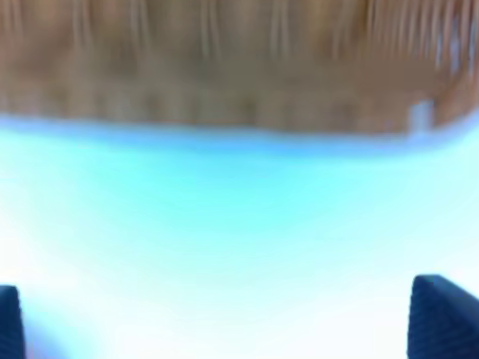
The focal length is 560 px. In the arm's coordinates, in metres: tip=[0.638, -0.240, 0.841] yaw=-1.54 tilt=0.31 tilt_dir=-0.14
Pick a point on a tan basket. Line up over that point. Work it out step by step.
Tan basket: pixel (324, 38)
Where the gripper would land: (189, 219)
Offset right in the picture ≈ 0.055 m
Offset up in the picture ≈ 0.073 m
Picture right, in the arm's axes = (cos(yaw), sin(yaw)) = (cos(-1.54), sin(-1.54)) = (0.031, -1.000)
Picture up, in the arm's axes = (-sin(yaw), cos(yaw)) = (1.000, 0.031)
Move = offset right · picture right + offset up · picture up = 0.055 · (0.031, -1.000) + 0.073 · (1.000, 0.031) = (0.075, -0.053) m
Goal = tip + move = (0.638, -0.240) + (0.075, -0.053) = (0.713, -0.293) m
Distance to move = √(0.075² + (-0.053)²) = 0.092 m
Lined up already (within 0.02 m)? 0.092 ≥ 0.02, so no
